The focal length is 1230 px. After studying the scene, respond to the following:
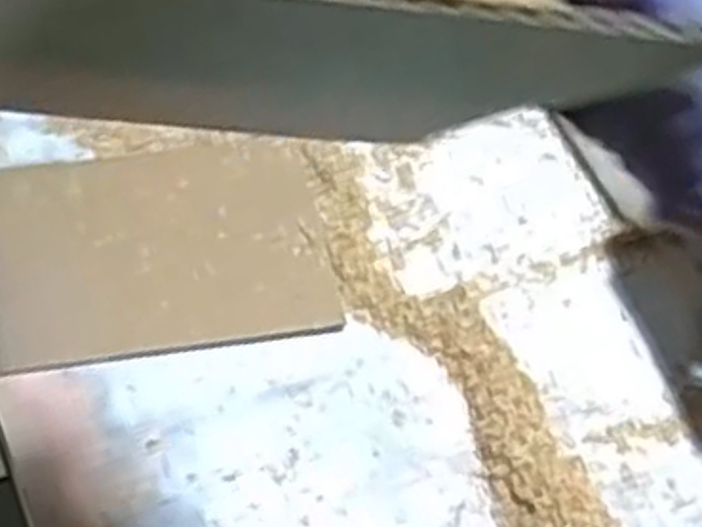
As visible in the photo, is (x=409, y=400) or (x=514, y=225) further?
(x=514, y=225)

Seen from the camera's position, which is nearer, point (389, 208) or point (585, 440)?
point (585, 440)

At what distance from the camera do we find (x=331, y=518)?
785mm

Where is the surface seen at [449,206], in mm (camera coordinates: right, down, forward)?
(76, -44, 950)

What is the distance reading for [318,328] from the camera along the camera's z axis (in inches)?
34.30

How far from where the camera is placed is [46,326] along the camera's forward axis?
84.8 cm

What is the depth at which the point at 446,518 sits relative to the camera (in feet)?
2.605

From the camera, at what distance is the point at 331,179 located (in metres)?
0.956

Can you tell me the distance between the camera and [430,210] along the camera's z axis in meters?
0.948

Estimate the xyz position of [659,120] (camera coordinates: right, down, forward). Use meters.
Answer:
(0.087, -0.040, 0.350)

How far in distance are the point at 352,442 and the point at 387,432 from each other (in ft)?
0.084

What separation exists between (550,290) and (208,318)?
0.833ft

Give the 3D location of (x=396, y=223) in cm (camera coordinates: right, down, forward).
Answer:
(3.5, -3.0, 93.8)

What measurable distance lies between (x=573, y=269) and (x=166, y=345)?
30.6 centimetres

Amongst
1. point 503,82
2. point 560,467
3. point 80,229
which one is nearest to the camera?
point 503,82

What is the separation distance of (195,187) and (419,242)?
0.175m

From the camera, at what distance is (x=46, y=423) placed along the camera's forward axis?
80.0 centimetres

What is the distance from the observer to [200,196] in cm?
92.1

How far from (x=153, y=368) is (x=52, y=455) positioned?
0.094 meters

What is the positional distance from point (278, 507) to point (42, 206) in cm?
29.9

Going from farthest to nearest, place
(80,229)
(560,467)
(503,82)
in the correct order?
(80,229) > (560,467) > (503,82)

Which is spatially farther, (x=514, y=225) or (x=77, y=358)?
(x=514, y=225)

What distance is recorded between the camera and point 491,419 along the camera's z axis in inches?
32.44
